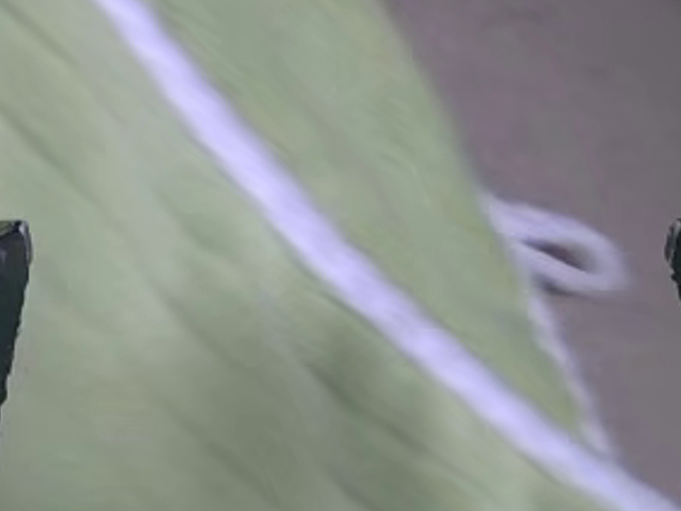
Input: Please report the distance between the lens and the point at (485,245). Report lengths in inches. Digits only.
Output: 8
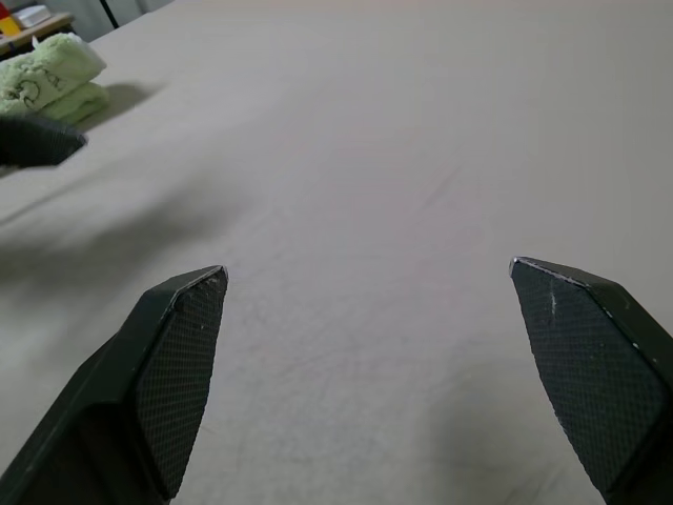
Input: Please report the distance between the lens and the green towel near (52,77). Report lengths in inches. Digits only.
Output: 15
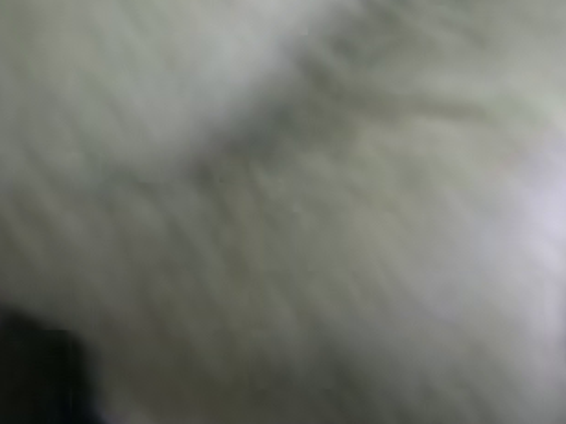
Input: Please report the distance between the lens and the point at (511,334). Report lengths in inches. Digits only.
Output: 3
